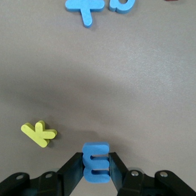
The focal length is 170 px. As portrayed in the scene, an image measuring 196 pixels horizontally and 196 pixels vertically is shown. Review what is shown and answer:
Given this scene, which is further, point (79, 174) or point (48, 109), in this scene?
point (48, 109)

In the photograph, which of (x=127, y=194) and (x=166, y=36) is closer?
(x=127, y=194)

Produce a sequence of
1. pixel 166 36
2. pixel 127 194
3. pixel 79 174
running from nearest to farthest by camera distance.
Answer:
1. pixel 127 194
2. pixel 79 174
3. pixel 166 36

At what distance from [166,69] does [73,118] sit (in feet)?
0.367

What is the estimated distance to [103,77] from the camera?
17.3 centimetres

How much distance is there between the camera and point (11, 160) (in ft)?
0.624

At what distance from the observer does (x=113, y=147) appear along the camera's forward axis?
183 millimetres

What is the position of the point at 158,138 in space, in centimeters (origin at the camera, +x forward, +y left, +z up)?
(18.0, -6.8, -4.6)

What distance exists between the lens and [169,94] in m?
0.173

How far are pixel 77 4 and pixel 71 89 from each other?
8.3 centimetres

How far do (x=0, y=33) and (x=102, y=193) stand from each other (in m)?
0.206

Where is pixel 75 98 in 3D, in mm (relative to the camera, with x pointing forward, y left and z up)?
(177, 23, -1)

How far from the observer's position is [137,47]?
168 millimetres

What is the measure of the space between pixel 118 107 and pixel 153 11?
10.4 centimetres

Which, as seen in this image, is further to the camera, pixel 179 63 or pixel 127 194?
pixel 179 63

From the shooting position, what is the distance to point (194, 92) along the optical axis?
6.74 inches

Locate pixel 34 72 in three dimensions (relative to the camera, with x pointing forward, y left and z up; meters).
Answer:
(0.175, 0.066, 0.027)

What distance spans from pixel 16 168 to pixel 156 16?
0.224 metres

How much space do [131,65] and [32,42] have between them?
104 millimetres

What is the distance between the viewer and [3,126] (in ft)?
0.606

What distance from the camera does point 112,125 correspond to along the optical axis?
0.590 feet

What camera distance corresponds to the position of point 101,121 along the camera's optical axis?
180 millimetres

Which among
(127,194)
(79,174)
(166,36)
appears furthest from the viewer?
(166,36)
